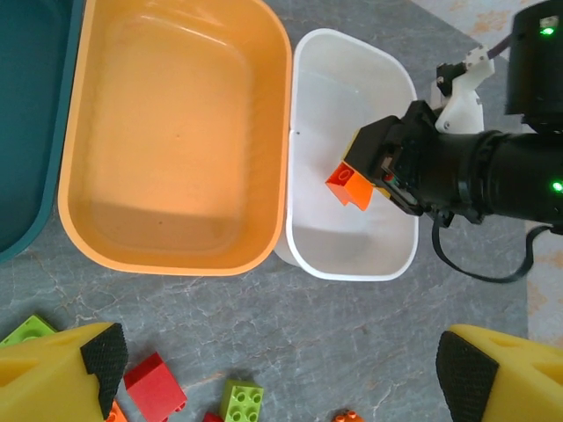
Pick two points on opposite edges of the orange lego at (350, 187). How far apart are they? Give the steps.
Actual size ~ 4.6 cm
Edges: (333, 174), (368, 202)
Apparent size = sqrt((368 - 333)**2 + (202 - 174)**2) = 45 px
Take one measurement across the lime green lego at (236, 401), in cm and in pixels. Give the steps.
Actual size ~ 3.4 cm
Edges: (222, 399), (259, 405)
Apparent size = sqrt((259 - 222)**2 + (405 - 399)**2) = 37 px
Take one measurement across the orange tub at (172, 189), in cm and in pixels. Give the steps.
Actual size ~ 16.5 cm
Edges: (67, 129), (287, 141)
Apparent size = sqrt((287 - 67)**2 + (141 - 129)**2) = 220 px
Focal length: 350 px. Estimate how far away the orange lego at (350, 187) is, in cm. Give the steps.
Depth = focal length * actual size / apparent size = 350 * 4.6 / 45 = 35.8 cm
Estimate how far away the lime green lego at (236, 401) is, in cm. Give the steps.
Depth = focal length * actual size / apparent size = 350 * 3.4 / 37 = 32.2 cm
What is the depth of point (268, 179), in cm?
31.3
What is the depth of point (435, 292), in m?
0.47
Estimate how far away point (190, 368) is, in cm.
30.9
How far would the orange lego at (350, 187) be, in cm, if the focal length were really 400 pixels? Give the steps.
Depth = focal length * actual size / apparent size = 400 * 4.6 / 45 = 40.9 cm
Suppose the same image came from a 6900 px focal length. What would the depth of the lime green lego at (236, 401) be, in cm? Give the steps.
Depth = focal length * actual size / apparent size = 6900 * 3.4 / 37 = 634.1 cm
